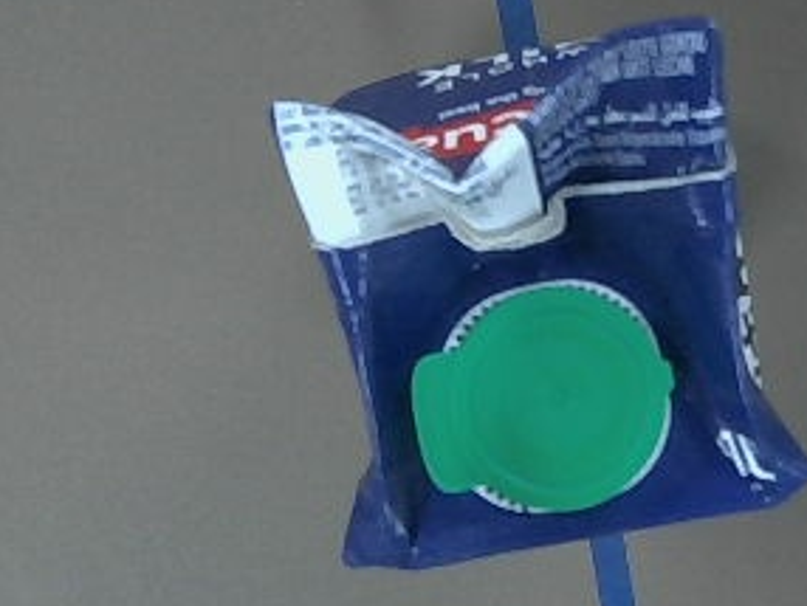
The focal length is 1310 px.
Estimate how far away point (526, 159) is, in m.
0.175
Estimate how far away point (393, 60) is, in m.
0.373
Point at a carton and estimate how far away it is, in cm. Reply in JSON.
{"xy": [551, 331], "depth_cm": 18.1}
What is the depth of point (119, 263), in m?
0.373
